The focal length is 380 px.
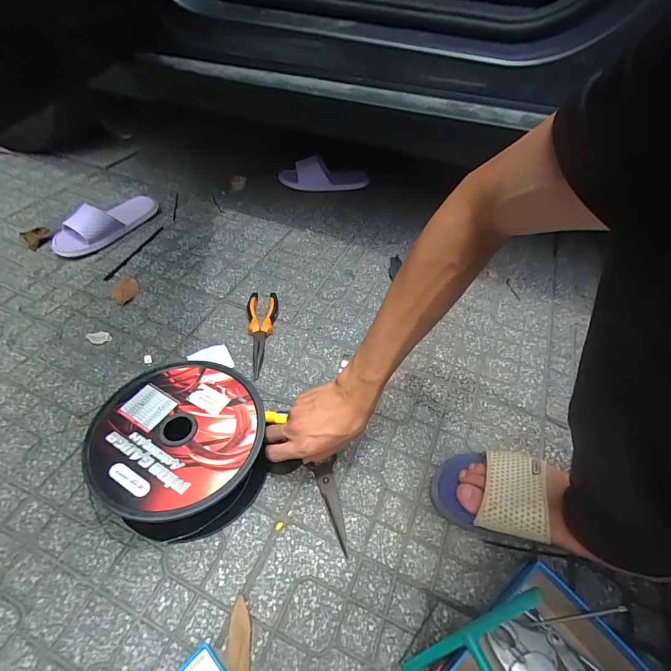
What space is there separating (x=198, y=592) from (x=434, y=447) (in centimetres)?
35.1

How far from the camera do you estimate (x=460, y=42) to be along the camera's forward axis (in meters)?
0.628

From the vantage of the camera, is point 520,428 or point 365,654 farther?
point 520,428

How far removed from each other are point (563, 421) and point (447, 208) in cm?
43.9

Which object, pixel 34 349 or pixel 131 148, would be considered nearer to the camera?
pixel 34 349

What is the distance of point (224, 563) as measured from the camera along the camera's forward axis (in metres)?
0.446

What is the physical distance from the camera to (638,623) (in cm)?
43.9

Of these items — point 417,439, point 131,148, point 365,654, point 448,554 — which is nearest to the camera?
point 365,654

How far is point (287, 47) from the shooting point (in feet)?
2.418

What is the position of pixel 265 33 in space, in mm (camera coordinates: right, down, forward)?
(-132, -574, 722)

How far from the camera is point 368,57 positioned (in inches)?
27.97

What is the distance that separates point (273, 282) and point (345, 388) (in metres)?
0.405

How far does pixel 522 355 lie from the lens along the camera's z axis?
692 mm

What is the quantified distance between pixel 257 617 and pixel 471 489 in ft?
0.964

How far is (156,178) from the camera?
1.048m

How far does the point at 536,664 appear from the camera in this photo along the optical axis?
0.377m

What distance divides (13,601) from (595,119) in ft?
2.182

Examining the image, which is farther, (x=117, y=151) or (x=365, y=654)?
(x=117, y=151)

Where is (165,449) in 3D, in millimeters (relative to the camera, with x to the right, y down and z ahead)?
(-197, 133, 442)

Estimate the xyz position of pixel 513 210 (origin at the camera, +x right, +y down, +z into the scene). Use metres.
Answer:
(0.125, -0.088, 0.267)

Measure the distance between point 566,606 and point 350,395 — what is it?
31.4 cm

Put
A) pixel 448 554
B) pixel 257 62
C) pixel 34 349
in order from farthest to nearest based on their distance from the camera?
pixel 257 62
pixel 34 349
pixel 448 554

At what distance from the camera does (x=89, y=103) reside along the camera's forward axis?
901 mm
